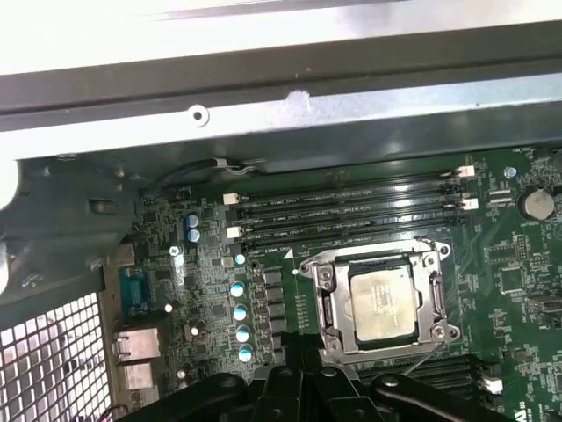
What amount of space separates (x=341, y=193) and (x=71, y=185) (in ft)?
0.516

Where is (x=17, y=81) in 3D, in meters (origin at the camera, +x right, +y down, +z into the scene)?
(-0.058, -0.030, 0.076)

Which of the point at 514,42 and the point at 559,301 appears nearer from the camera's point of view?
the point at 514,42

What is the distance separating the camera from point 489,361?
9.25 inches

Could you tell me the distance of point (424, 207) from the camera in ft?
0.760

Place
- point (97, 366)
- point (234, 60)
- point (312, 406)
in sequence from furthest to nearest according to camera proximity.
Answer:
point (97, 366) → point (312, 406) → point (234, 60)

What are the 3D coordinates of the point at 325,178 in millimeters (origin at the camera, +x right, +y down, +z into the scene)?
(30, -25, 231)

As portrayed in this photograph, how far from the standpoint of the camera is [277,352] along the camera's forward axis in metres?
0.225

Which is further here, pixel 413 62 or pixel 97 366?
pixel 97 366

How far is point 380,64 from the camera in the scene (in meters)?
0.079

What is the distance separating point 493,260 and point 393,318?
0.268ft

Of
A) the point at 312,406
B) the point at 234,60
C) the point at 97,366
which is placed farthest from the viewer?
the point at 97,366

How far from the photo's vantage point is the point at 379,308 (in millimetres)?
224

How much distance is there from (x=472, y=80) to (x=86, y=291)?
0.623 feet

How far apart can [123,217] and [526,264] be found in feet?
0.845

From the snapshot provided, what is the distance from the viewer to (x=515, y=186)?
23.6 cm

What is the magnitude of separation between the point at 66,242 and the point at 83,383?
0.277ft

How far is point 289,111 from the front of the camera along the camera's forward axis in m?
0.080

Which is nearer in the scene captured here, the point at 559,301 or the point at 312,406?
the point at 312,406

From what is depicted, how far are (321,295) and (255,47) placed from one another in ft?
0.581

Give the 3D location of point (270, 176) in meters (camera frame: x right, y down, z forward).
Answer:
(-0.006, -0.025, 0.222)

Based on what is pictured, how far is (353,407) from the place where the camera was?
0.091m

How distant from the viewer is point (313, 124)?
0.264ft
